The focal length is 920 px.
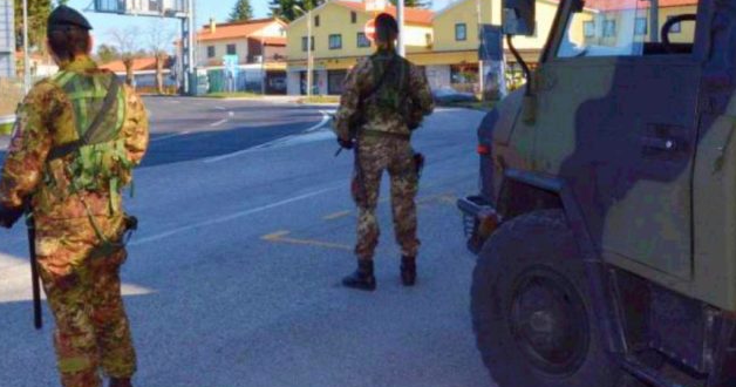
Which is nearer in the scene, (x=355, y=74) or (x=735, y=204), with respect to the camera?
(x=735, y=204)

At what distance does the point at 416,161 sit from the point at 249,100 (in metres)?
55.0

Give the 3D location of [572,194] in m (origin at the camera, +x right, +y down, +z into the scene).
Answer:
(0.83, 0.00, 3.73)

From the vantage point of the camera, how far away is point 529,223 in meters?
4.03

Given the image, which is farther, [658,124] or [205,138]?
[205,138]

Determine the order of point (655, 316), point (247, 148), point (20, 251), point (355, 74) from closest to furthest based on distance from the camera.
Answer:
1. point (655, 316)
2. point (355, 74)
3. point (20, 251)
4. point (247, 148)

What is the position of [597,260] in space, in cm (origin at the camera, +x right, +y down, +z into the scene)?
(89, 26, 357)

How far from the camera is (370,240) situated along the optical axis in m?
6.37

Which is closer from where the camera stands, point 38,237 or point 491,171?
point 38,237

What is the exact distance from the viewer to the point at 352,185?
642cm

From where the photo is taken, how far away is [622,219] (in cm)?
340

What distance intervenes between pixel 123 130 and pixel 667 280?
2297 mm

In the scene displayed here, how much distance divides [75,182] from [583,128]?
6.80 feet

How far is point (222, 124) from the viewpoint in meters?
28.3

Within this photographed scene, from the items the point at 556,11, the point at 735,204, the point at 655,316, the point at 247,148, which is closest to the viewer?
the point at 735,204

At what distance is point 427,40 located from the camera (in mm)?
73530

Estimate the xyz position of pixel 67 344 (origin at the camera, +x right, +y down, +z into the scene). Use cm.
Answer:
(-124, 62, 377)

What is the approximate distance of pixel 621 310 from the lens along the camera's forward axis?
11.5 feet

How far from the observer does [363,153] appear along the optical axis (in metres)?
6.29

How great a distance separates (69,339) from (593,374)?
2.15m

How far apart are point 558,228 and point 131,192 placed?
2.16 metres

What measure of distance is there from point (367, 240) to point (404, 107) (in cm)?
96

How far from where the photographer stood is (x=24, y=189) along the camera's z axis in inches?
143
